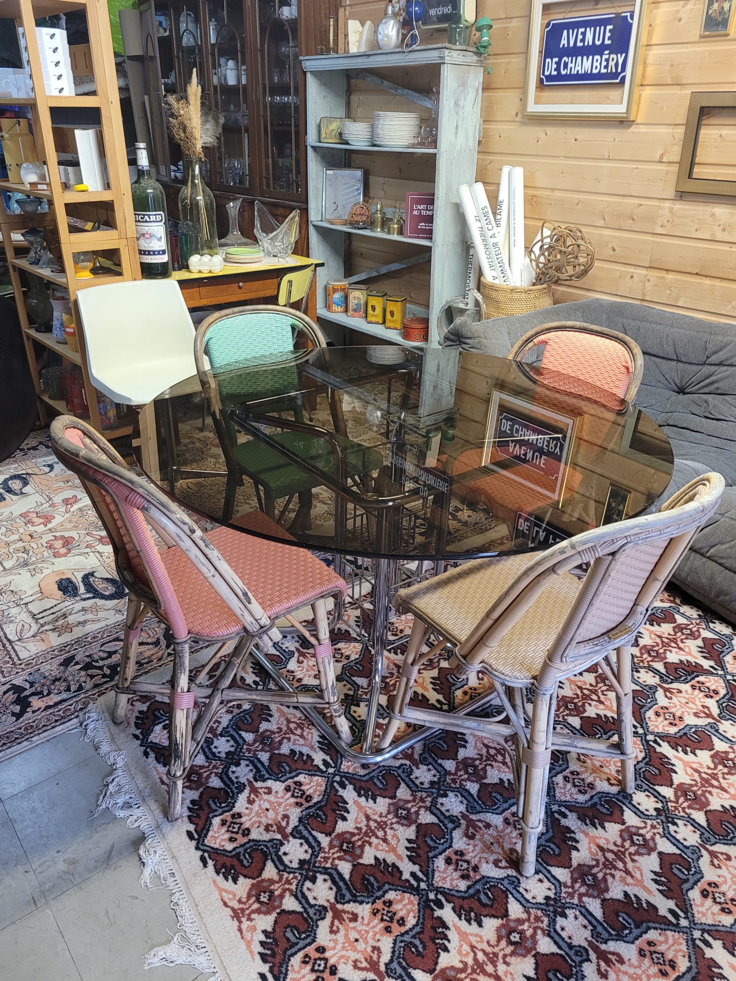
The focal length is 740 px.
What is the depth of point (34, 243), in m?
3.239
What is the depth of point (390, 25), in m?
3.913
